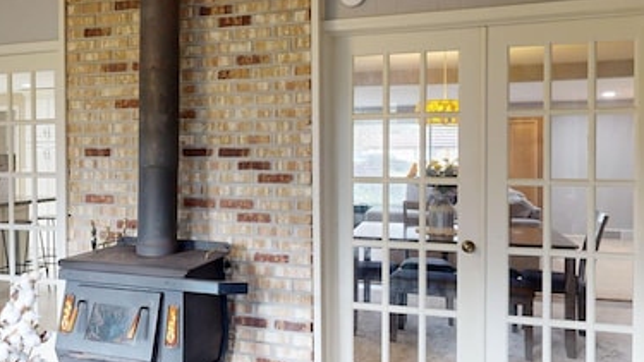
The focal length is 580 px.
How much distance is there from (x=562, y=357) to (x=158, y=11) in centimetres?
255

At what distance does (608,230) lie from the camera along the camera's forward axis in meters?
2.93

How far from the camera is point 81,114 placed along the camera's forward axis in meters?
3.20

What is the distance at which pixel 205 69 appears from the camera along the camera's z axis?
9.99 feet

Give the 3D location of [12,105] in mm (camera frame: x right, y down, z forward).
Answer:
(-1978, -482, 3497)

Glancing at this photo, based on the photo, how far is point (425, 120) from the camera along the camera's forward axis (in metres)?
3.01

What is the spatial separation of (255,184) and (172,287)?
741 mm

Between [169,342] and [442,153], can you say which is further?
[442,153]

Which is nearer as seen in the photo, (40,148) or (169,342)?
(169,342)

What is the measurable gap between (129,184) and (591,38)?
2.43 metres

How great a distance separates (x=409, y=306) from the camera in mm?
3102

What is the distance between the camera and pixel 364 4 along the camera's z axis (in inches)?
116

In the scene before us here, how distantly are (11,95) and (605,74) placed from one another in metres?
3.33

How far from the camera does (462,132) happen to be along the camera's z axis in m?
3.00

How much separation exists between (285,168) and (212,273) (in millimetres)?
652

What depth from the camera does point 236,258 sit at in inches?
121

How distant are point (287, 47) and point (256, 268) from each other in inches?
45.5

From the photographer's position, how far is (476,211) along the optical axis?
3019 mm

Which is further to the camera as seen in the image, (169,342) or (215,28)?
(215,28)

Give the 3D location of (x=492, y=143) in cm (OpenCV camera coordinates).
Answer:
(81, -19, 297)

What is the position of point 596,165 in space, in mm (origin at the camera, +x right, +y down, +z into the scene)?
(1252, -76, 2906)
